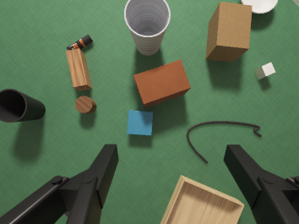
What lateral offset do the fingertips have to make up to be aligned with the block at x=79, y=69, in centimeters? 19.6 cm to the left.
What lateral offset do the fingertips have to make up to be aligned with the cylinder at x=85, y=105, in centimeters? 18.1 cm to the left.
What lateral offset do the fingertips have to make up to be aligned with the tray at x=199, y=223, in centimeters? 10.1 cm to the right.
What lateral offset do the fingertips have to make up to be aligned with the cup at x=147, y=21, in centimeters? 3.3 cm to the left.
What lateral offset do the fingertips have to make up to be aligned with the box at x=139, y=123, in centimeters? 5.2 cm to the left.
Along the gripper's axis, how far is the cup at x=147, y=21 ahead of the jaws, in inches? About 14.4 in.
